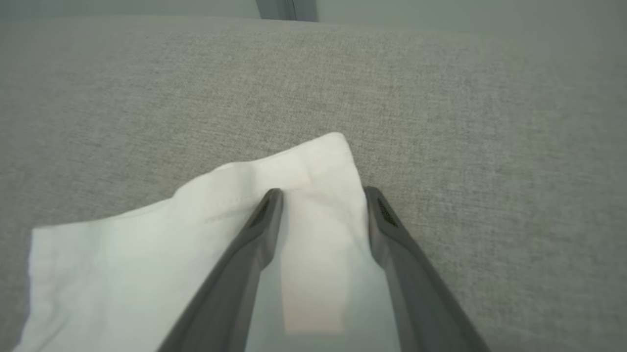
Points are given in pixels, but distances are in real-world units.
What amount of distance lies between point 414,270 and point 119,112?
16.4cm

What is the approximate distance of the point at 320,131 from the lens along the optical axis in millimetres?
119

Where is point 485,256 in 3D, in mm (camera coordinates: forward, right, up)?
(91, 66, -31)

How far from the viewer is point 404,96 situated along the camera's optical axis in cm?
12.6

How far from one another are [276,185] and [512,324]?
0.335ft

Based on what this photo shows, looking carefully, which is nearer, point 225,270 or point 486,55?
point 225,270

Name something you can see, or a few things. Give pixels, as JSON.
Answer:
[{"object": "white sleeve", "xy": [147, 254]}]

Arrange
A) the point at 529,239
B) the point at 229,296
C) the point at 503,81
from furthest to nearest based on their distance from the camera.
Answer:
the point at 503,81 > the point at 529,239 > the point at 229,296

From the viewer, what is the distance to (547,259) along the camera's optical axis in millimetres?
89

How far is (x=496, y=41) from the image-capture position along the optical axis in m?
0.141

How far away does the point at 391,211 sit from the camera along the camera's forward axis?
0.293 feet

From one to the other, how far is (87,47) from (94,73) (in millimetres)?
36

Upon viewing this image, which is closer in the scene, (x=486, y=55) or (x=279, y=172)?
(x=279, y=172)

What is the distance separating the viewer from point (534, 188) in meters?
0.100

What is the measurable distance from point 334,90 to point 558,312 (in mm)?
131

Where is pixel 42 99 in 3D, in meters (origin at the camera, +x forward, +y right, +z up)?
(0.144, -0.171, 0.049)

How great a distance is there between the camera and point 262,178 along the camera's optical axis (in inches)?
4.31

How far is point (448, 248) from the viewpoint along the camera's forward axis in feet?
0.307
